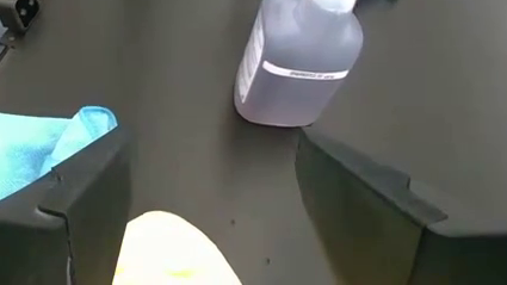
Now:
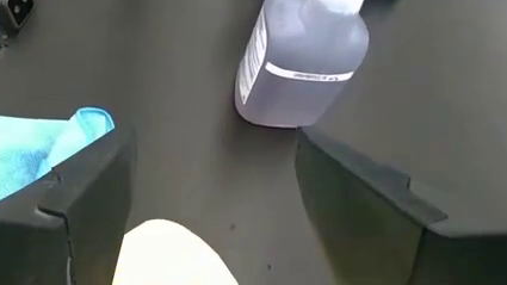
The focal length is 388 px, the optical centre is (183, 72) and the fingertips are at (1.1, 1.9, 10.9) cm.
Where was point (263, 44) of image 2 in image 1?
[260, 44]
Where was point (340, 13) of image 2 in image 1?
[333, 12]
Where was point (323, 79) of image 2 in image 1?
[319, 77]
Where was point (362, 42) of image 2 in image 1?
[356, 40]
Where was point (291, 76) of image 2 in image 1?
[288, 75]
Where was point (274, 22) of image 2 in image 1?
[271, 22]
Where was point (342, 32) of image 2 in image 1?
[337, 31]
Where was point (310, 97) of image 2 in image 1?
[307, 95]
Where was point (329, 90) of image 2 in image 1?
[326, 88]
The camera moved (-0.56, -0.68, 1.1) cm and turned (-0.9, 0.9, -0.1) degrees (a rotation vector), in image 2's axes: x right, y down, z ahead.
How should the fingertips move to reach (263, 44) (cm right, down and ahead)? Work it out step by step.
Same point in image 1: (260, 44)
Lens distortion: small
Corrected for the turn = (260, 44) rotated by (0.9, -0.9, 0.1) degrees = (254, 38)
Shift in x = 254 - 263 = -9 px, too small to triangulate
Depth by eye ≈ 33.5 cm
Right of the camera = (x - centre x) * depth / focal length = (263 - 183) * 33.5 / 388 = 6.9 cm
Down from the camera = (y - centre y) * depth / focal length = (44 - 72) * 33.5 / 388 = -2.4 cm
From the fingertips = (right, down, depth) - fingertips = (6.9, -2.4, 33.5) - (1.1, 1.9, 10.9) = (5.8, -4.3, 22.6) cm
Between the fingers? no
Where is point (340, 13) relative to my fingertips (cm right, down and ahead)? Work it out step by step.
Same point in image 1: (333, 12)
Lens distortion: small, but there's too little parallax to triangulate reliably
Depth by eye ≈ 28.9 cm
Right of the camera = (x - centre x) * depth / focal length = (340 - 183) * 28.9 / 388 = 11.7 cm
Down from the camera = (y - centre y) * depth / focal length = (13 - 72) * 28.9 / 388 = -4.4 cm
From the fingertips = (right, down, depth) - fingertips = (11.7, -4.4, 28.9) - (1.1, 1.9, 10.9) = (10.6, -6.3, 18.0) cm
Between the fingers? no
